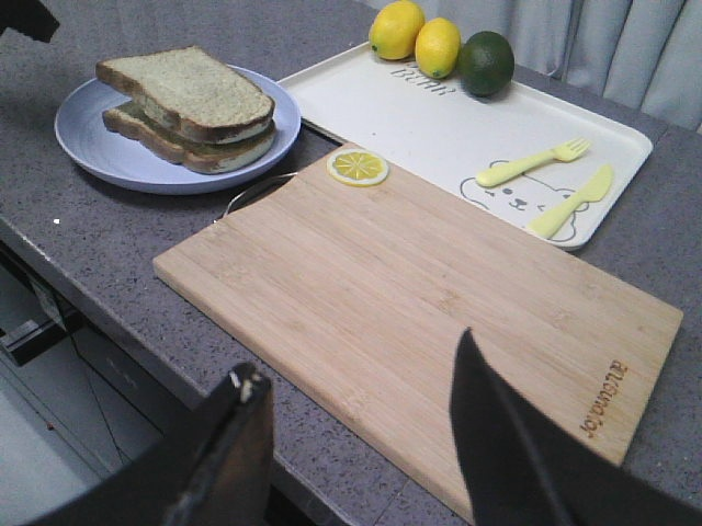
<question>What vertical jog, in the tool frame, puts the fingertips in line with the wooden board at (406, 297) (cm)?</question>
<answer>The gripper should go 10.1 centimetres down.</answer>
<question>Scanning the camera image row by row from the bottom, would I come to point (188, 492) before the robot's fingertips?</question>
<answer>Yes.</answer>
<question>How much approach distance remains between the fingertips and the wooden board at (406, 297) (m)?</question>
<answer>Something like 0.262 metres.</answer>
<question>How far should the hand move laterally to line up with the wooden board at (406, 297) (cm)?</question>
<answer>3.8 centimetres right, more or less.</answer>
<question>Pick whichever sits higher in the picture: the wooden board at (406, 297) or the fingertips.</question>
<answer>In the picture, the wooden board at (406, 297) appears higher than the fingertips.</answer>
